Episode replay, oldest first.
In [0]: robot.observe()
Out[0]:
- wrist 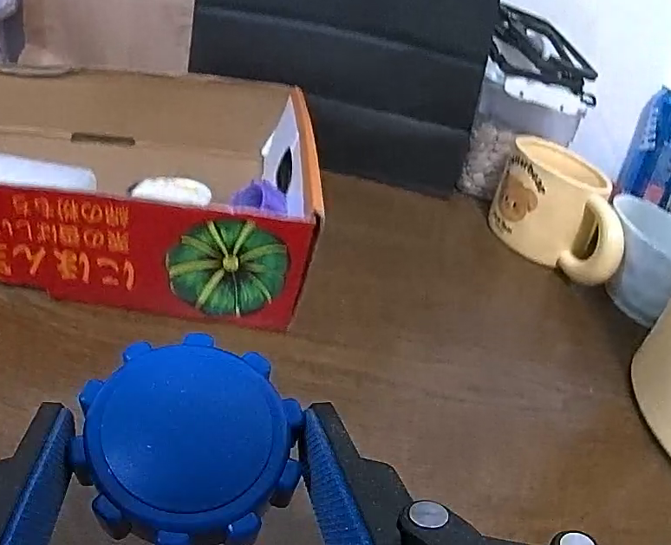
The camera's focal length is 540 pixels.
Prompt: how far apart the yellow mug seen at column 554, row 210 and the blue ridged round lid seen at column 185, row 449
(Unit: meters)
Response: Approximately 0.365 m

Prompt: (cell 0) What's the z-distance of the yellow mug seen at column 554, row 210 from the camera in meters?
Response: Approximately 0.392 m

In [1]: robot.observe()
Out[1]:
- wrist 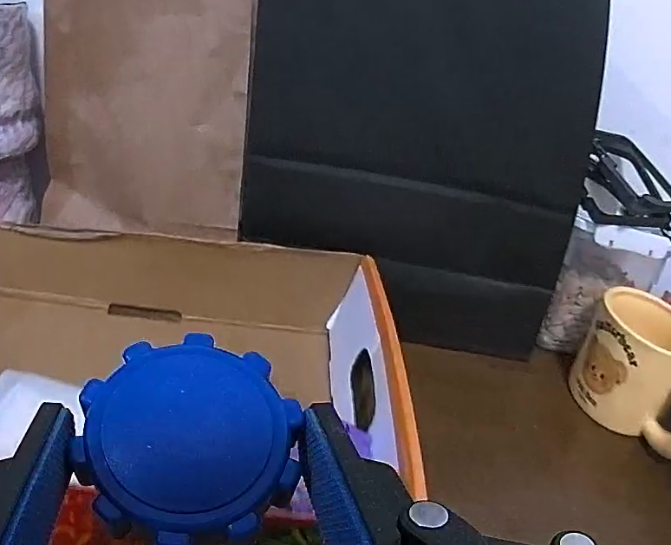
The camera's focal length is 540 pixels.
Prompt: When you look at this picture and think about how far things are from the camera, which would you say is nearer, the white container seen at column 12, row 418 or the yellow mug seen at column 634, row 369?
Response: The white container

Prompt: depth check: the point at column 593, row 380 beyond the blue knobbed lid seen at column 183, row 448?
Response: Yes

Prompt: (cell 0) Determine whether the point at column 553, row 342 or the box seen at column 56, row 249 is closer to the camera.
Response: The box seen at column 56, row 249

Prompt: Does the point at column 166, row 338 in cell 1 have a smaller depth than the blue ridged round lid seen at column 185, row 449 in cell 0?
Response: No

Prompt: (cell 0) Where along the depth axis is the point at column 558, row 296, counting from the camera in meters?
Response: Approximately 0.382 m

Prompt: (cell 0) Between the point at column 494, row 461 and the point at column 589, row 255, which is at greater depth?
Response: The point at column 589, row 255

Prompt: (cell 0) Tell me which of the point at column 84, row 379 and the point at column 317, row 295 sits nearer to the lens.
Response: The point at column 84, row 379

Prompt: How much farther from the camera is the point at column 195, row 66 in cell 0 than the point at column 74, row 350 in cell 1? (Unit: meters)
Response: 0.088 m

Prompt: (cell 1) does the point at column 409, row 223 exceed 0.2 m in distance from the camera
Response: Yes

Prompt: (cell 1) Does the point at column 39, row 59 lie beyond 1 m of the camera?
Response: No

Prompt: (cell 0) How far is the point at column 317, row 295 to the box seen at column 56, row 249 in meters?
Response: Approximately 0.148 m

